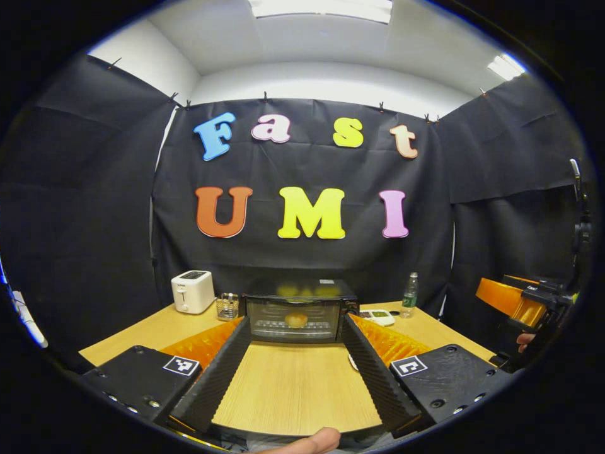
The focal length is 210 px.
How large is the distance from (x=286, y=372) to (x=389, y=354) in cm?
41.6

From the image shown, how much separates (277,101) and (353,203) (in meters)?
0.815

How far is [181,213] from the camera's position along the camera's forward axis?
0.890 metres

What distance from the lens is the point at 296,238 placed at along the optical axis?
3.041 feet

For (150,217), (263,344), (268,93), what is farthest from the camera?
(268,93)

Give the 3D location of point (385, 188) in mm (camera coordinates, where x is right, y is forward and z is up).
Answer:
(432, 972, 228)

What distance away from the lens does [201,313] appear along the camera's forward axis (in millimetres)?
621

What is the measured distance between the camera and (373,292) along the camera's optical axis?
36.60 inches

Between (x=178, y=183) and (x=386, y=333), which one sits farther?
(x=178, y=183)

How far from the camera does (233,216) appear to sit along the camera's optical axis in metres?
0.916

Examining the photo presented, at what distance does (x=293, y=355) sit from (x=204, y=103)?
1573 mm

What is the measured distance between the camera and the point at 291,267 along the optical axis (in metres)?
0.912

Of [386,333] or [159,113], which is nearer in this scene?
[386,333]

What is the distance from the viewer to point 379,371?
0.217ft

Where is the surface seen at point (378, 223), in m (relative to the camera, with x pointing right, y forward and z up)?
(0.376, 0.948, 0.021)

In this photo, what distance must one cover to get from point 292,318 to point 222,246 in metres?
0.572

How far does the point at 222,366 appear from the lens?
0.074 m

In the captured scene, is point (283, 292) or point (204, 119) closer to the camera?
point (283, 292)

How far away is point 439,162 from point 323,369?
4.326ft

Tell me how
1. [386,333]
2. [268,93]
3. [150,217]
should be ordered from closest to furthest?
[386,333] → [150,217] → [268,93]

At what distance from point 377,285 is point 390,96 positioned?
4.757 feet

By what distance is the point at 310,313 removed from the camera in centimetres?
47.9

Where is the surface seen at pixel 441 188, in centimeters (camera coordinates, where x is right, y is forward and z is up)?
(81.9, 96.4, 26.5)
